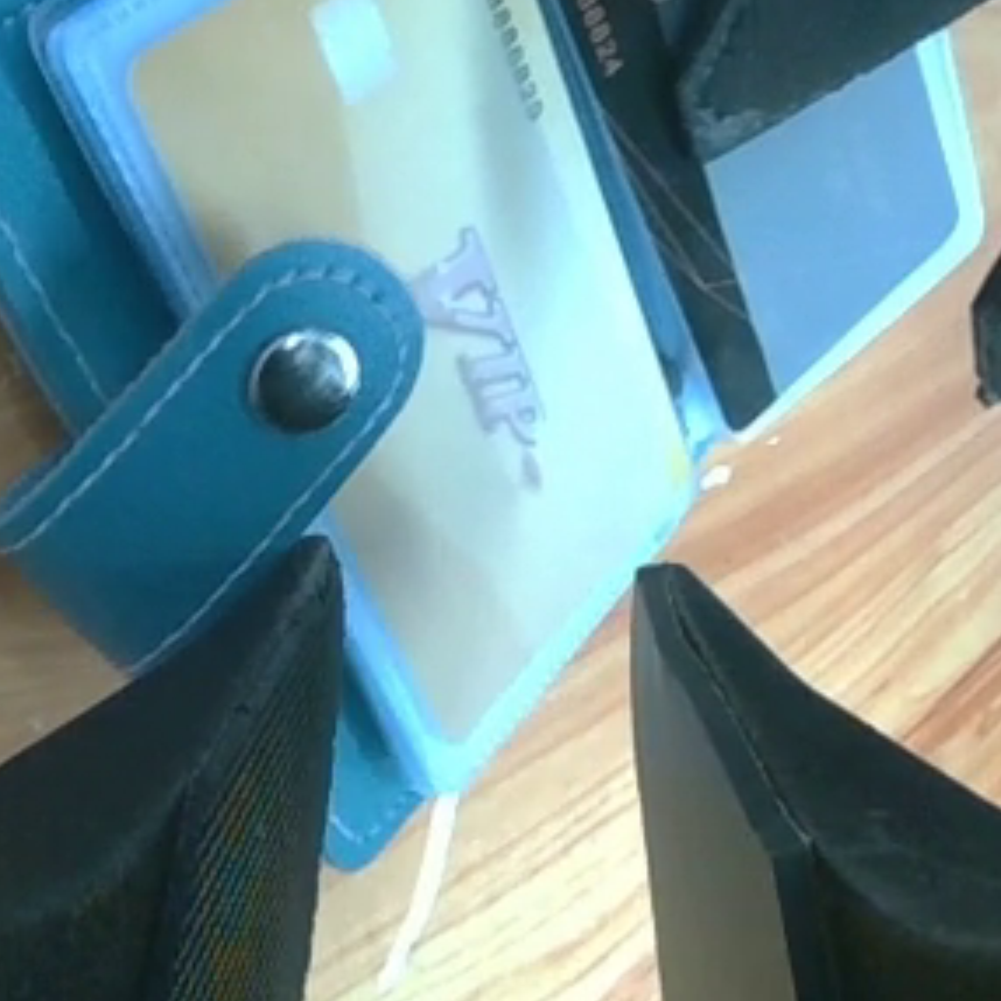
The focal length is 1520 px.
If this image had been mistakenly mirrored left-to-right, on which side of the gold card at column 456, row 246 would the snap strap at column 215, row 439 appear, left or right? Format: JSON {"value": "right"}
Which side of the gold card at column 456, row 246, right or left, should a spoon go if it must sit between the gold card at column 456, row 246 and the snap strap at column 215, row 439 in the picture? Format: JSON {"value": "left"}
